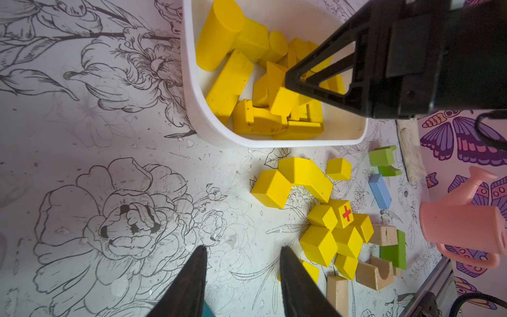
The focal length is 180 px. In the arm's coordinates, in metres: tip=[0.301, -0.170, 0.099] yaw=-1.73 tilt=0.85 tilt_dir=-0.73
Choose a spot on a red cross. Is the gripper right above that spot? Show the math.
Red cross: pixel (346, 214)
Spot straight below the gripper: (195, 230)
Error right in the image ≈ 0.202 m
Error up in the image ≈ 0.006 m
Image right, in the arm's axes = (cos(yaw), sin(yaw)) = (cos(-1.73), sin(-1.73)) = (-0.159, -0.987)
Image up, in the arm's axes = (-sin(yaw), cos(yaw)) = (0.987, -0.159)
Move = error right * image right + error up * image up = 0.202 * (-0.159, -0.987) + 0.006 * (0.987, -0.159) = (-0.026, -0.200) m
New position = tip + move = (0.301, -0.170) + (-0.026, -0.200) = (0.275, -0.370) m
Distance to move = sqrt((-0.026)^2 + (-0.200)^2) = 0.202 m
Lined up (within 0.02 m)? 0.202 >= 0.02, so no
